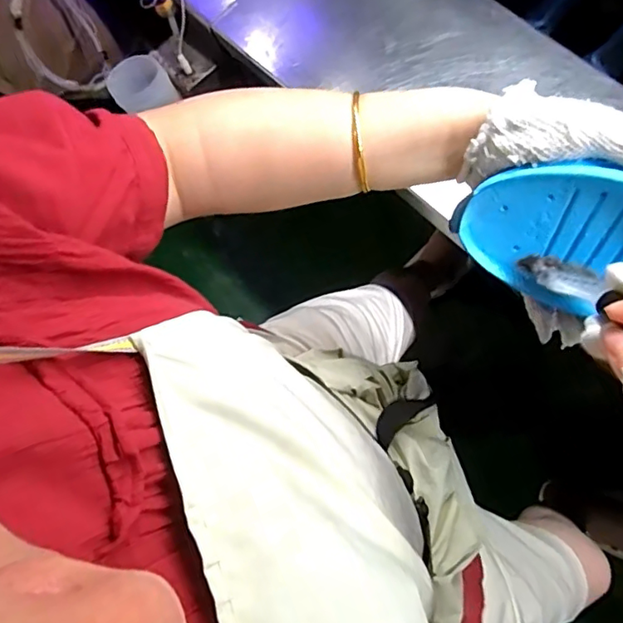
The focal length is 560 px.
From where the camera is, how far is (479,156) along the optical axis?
0.996 feet

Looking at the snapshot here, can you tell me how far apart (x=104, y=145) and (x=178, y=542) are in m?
0.201

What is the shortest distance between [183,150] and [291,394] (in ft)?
0.516

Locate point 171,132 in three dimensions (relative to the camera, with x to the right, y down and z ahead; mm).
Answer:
(-83, -108, 335)

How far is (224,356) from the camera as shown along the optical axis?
0.287 m

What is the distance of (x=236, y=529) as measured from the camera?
0.230 meters

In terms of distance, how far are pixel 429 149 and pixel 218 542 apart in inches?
9.14

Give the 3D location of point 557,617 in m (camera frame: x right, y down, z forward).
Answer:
(0.276, 0.339, 0.629)

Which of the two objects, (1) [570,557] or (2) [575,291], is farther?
(1) [570,557]

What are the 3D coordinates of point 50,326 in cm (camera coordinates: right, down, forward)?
(-10.8, 0.5, 24.5)

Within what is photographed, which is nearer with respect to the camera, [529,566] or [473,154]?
[473,154]

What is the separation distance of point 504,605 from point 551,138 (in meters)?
0.483

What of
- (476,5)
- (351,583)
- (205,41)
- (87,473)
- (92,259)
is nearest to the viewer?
(87,473)

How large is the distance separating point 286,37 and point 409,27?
152 millimetres

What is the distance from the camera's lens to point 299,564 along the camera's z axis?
0.235 m

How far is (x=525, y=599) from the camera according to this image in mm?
597

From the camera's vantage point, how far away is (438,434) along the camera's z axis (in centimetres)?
50.3

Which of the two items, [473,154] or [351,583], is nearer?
[351,583]

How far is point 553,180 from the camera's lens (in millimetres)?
291

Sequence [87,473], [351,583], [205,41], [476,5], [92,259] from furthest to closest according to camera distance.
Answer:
[205,41]
[476,5]
[92,259]
[351,583]
[87,473]

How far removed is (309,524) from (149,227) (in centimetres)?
18.8

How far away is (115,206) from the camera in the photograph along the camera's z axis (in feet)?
0.971

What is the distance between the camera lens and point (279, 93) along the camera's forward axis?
0.340m
